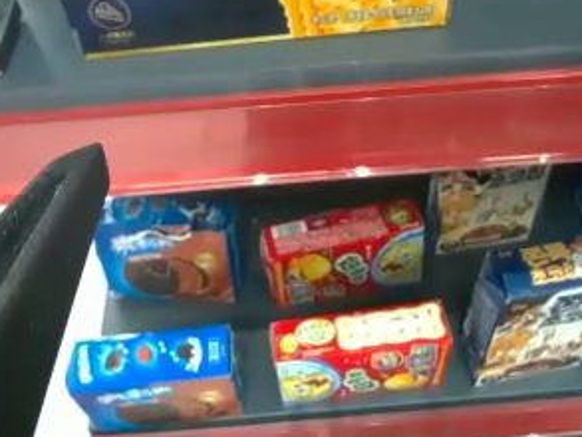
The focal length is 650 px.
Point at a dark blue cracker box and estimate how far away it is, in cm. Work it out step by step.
Pixel: (151, 380)
Edge pixels: (70, 390), (234, 370)
Size in the image = √((234 - 70)² + (390 - 370)²) = 165 px
Physical size ≈ 13.0 cm
Distance = focal length · physical size / size in the image = 650 · 13.0 / 165 = 51.2 cm
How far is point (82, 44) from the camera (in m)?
0.265
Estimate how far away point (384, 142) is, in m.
0.270
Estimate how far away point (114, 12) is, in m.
0.255
